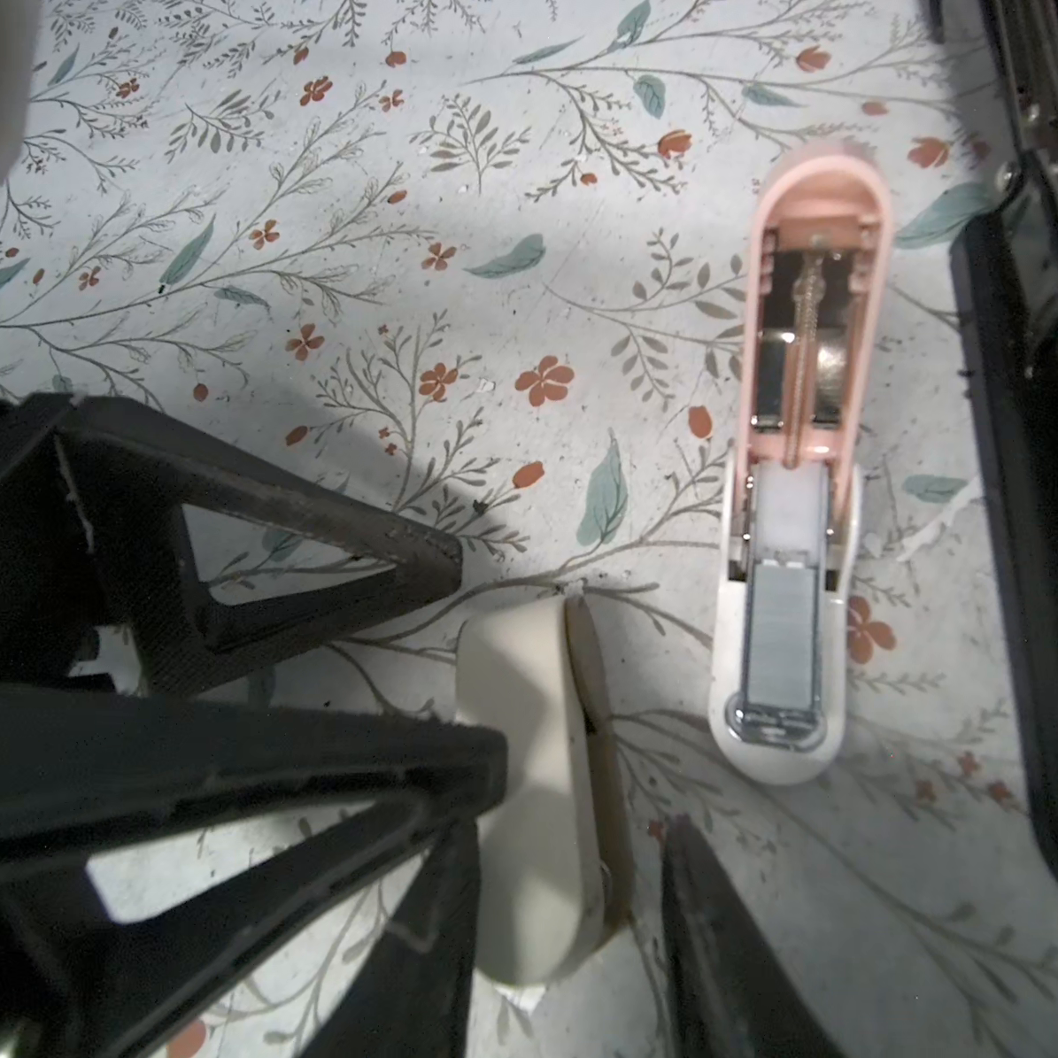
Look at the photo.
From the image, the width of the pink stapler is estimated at 2.4 centimetres.
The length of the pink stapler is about 10.8 centimetres.
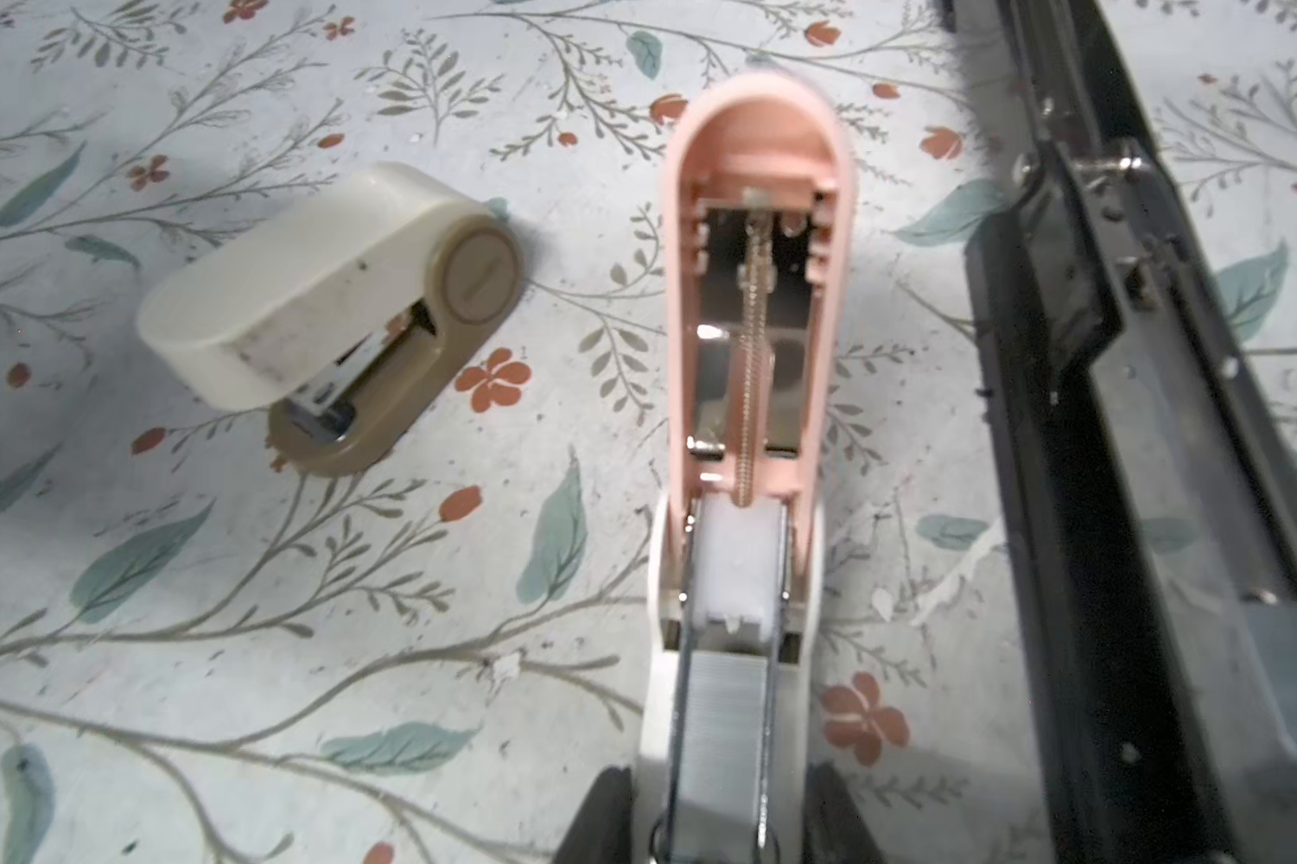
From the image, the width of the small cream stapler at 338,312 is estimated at 5.7 centimetres.
